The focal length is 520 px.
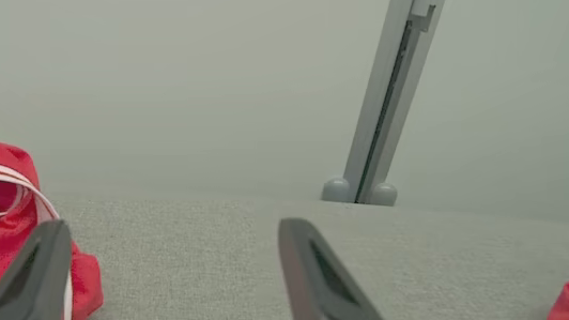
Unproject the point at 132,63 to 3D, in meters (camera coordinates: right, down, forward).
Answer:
(-0.208, -0.132, 0.706)

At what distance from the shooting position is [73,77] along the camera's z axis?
0.70 metres

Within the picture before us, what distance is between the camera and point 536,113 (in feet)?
2.72

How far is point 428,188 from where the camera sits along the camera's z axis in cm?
86.2

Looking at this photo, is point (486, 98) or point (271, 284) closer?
point (271, 284)

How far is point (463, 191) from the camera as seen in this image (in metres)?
0.87

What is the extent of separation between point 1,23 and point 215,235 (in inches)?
18.75

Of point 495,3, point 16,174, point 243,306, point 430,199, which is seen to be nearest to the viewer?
point 16,174

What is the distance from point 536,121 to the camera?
32.83 inches

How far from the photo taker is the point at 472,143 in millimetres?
836

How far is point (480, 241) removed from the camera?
46.5 centimetres

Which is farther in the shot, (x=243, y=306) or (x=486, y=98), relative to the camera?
(x=486, y=98)

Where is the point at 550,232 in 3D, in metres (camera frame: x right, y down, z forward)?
(0.233, 0.066, 0.507)

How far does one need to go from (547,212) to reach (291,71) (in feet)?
1.57

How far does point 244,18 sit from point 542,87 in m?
0.43

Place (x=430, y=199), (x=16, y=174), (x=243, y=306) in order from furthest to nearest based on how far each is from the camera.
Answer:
(x=430, y=199) > (x=243, y=306) > (x=16, y=174)

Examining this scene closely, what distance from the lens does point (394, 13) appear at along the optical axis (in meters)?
0.74

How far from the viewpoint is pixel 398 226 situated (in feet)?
1.53

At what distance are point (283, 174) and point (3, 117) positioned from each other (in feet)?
1.39

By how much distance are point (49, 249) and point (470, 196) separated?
0.85 meters

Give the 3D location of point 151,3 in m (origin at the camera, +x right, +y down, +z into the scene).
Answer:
(-0.173, -0.203, 0.678)

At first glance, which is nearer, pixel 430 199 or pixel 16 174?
pixel 16 174

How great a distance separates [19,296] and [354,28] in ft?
2.30
